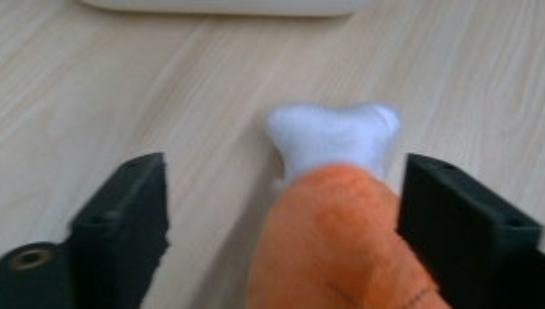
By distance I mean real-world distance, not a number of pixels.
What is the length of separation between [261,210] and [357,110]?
57 mm

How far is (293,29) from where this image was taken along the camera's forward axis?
200mm

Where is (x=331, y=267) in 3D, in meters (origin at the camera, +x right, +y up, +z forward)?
(0.017, -0.033, 0.114)

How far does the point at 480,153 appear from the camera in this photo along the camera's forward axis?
19.3 cm

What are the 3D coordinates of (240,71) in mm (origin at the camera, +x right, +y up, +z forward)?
(-16, 40, 186)

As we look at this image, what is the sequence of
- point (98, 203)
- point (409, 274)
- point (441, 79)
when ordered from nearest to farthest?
point (98, 203) < point (409, 274) < point (441, 79)

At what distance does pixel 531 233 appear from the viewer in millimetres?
67

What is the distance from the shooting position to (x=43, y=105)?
0.531 ft

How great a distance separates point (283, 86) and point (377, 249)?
0.10 meters

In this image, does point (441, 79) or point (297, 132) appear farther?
point (441, 79)

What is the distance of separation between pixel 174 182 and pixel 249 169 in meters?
0.03

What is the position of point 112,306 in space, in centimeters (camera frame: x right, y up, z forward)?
(-2.8, -2.7, 6.6)

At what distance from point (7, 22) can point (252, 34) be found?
0.12 m

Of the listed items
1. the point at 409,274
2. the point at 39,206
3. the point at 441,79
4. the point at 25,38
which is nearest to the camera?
the point at 409,274

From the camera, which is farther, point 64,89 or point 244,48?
point 244,48

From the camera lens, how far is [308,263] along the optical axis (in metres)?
0.12

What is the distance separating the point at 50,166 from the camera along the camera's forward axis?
0.15m

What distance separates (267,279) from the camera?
0.12m

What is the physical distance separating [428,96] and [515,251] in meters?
0.14

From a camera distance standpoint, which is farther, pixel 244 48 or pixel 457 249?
pixel 244 48

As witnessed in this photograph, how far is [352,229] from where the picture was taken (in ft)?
0.39

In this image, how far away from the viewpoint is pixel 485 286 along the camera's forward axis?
71 mm

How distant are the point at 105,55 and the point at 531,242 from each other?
17.4cm
